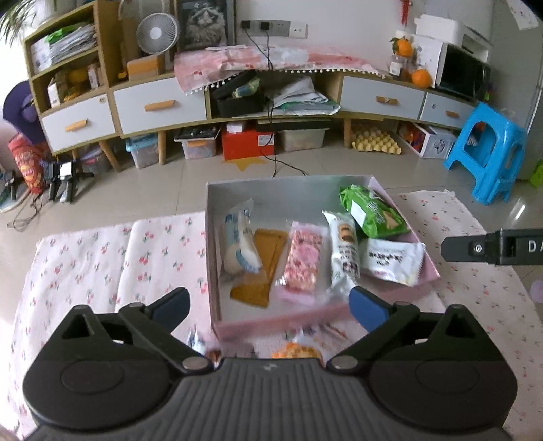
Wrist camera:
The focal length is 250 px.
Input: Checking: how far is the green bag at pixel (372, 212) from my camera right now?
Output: 9.9 inches
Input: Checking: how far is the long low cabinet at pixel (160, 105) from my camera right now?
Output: 27.8 inches
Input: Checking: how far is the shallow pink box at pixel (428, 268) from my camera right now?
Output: 8.7 inches
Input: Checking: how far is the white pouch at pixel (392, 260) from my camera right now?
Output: 9.1 inches
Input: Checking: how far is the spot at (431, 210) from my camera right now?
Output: 12.9 inches
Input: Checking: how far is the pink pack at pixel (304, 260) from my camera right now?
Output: 9.1 inches
